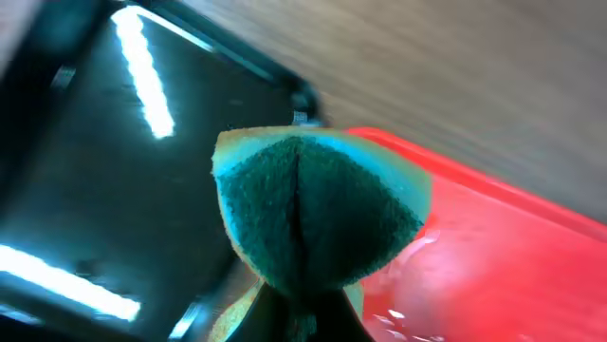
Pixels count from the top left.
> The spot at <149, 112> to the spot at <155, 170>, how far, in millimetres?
45 mm
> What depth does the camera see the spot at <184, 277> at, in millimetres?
Its depth is about 252 mm.
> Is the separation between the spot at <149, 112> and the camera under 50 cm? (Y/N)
Y.
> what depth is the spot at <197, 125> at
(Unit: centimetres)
Looks like 24.2 cm.
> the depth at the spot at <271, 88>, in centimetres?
It's roughly 24.9 cm from the lens.
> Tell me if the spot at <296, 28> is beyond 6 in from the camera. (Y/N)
Y.
